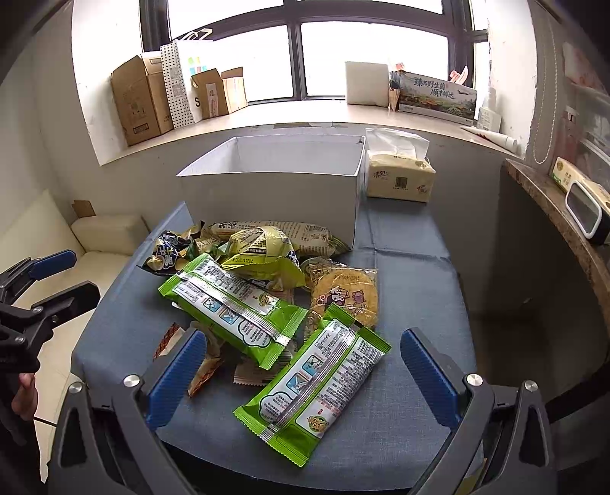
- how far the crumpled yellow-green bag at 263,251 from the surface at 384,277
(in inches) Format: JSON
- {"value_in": 6.6}
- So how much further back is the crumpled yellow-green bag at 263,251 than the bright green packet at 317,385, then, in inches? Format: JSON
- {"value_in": 1.7}
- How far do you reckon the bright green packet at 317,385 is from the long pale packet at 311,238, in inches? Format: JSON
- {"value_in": 6.7}
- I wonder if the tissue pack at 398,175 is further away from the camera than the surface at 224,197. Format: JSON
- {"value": true}
